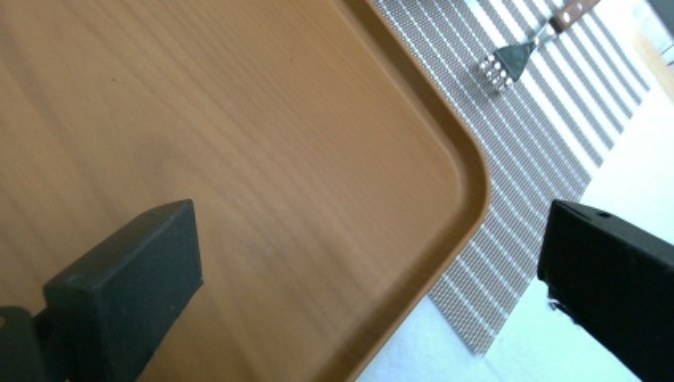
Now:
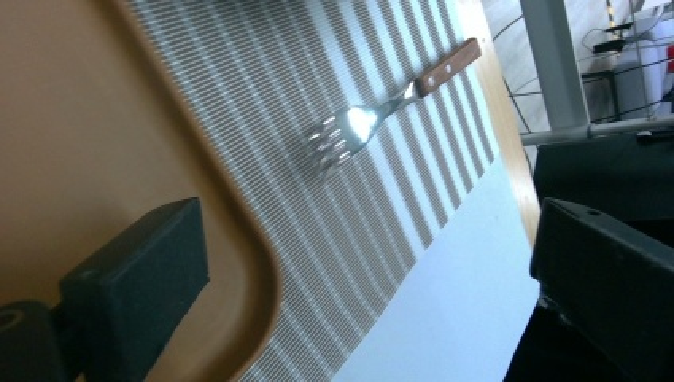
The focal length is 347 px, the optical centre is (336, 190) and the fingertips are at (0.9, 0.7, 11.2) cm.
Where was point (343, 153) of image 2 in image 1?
[506, 82]
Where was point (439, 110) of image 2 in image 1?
[577, 46]
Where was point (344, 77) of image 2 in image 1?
[489, 28]
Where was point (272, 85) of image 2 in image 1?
[441, 37]
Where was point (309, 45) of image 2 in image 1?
[458, 8]
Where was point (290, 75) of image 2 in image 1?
[451, 30]
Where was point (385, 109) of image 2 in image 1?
[528, 48]
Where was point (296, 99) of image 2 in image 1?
[458, 46]
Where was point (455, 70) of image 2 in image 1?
[586, 8]
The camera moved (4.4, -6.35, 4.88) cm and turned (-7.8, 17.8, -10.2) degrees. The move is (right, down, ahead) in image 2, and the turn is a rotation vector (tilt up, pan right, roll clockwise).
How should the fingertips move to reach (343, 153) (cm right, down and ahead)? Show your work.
In image 1: (506, 82)
Lens distortion: small
With the camera's turn undone = (506, 82) rotated by (7.8, -17.8, 10.2) degrees = (410, 63)
Parallax in y = 63 − 153 = -90 px
Pixels from centre = 63 − 190 = -127 px
Depth = (focal length × move down − pixels from centre × move ahead) / parallax = (347 × (-6.35) − (-127) × 4.88) / (-90) = (-2203.45 − (-619.76)) / (-90) = -1583.69 / (-90) = 17.6 cm
Right of the camera = (x − centre x) × depth / focal length = (343 − 336) × 17.6 / 347 = 0.4 cm
Down from the camera = (y − centre y) × depth / focal length = (153 − 190) × 17.6 / 347 = -1.9 cm
Offset = (right, down, depth) − fingertips = (0.4, -1.9, 17.6) − (0.9, 0.7, 11.2) = (-0.5, -2.6, 6.4) cm
Between the fingers? no
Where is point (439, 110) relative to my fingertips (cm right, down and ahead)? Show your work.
In image 1: (577, 46)
Lens distortion: small
With the camera's turn undone = (577, 46) rotated by (7.8, -17.8, 10.2) degrees = (473, 48)
Parallax in y = 48 − 110 = -62 px
Pixels from centre = 48 − 190 = -142 px
Depth = (focal length × move down − pixels from centre × move ahead) / parallax = (347 × (-6.35) − (-142) × 4.88) / (-62) = (-2203.45 − (-692.96)) / (-62) = -1510.49 / (-62) = 24.4 cm
Right of the camera = (x − centre x) × depth / focal length = (439 − 336) × 24.4 / 347 = 7.2 cm
Down from the camera = (y − centre y) × depth / focal length = (110 − 190) × 24.4 / 347 = -5.6 cm
Offset = (right, down, depth) − fingertips = (7.2, -5.6, 24.4) − (0.9, 0.7, 11.2) = (6.3, -6.3, 13.2) cm
Between the fingers? no
